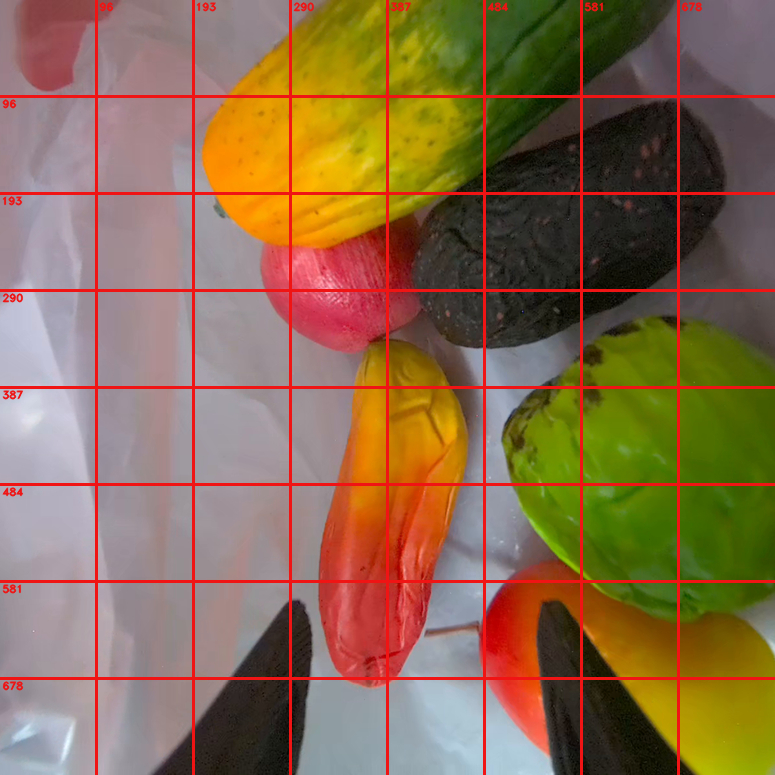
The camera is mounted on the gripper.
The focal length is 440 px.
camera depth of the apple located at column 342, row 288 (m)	0.148
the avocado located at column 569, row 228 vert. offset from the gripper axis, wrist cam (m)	up by 0.069
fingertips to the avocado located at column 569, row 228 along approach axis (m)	0.054
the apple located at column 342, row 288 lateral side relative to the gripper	left
